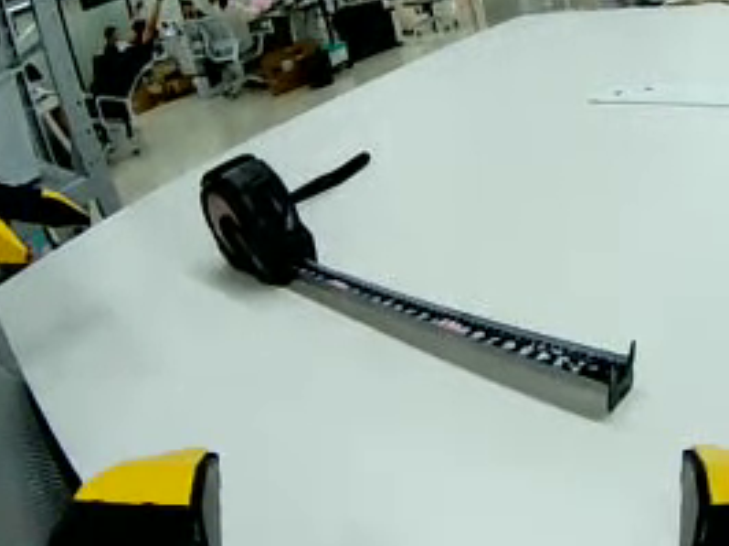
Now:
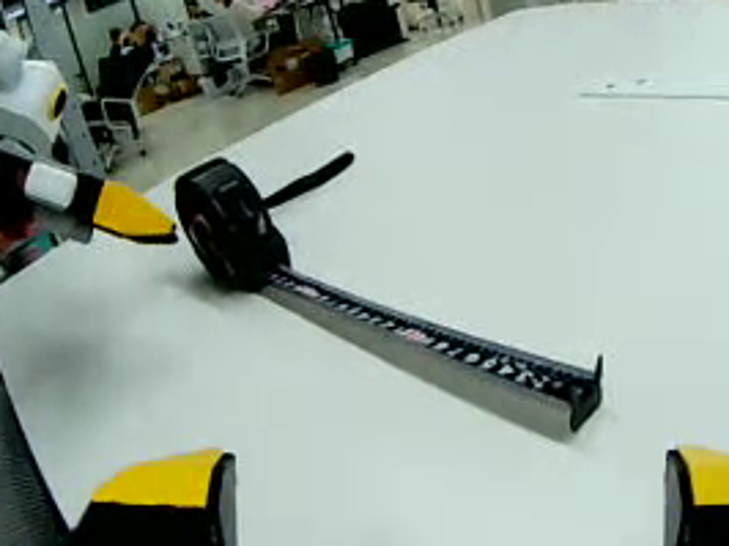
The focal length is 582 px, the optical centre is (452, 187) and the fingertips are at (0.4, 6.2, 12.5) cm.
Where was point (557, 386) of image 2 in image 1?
[593, 370]
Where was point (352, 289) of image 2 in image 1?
[380, 282]
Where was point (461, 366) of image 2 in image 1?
[498, 353]
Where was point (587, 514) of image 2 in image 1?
[617, 497]
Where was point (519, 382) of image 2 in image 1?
[556, 367]
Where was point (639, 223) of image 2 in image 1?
[655, 223]
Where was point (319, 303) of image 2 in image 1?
[350, 296]
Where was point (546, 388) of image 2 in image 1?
[583, 371]
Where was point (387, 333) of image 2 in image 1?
[423, 323]
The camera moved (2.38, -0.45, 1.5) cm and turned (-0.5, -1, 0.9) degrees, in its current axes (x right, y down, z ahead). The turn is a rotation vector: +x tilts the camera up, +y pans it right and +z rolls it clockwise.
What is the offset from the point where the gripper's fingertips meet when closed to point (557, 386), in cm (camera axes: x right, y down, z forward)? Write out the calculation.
In image 1: (593, 370)
Lens distortion: too large to triangulate
Depth ≈ 22.3 cm
Right of the camera ≈ 4.3 cm
Down from the camera ≈ 8.0 cm
Offset = (right, down, depth) - fingertips = (4.3, 8.0, 22.3) - (0.4, 6.2, 12.5) = (3.9, 1.8, 9.8) cm
Would closing now pinch that exact spot? no
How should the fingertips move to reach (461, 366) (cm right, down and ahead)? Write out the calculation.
In image 1: (498, 353)
Lens distortion: small
With the camera's turn undone = (498, 353) rotated by (0.5, 1, -0.9) degrees = (511, 347)
Disparity in x = 511 - 461 = 50 px
Pixels from centre = 511 - 452 = 59 px
Depth = (focal length × move right - pixels from centre × move ahead) / disparity = (582 × 2.38 - 59 × 1.5) / 50 = (1385.16 - 88.5) / 50 = 1296.66 / 50 = 25.9 cm
Right of the camera ≈ 0.4 cm
Down from the camera ≈ 8.2 cm
Offset = (right, down, depth) - fingertips = (0.4, 8.2, 25.9) - (0.4, 6.2, 12.5) = (0.0, 2.0, 13.4) cm
Would closing now pinch that exact spot? no
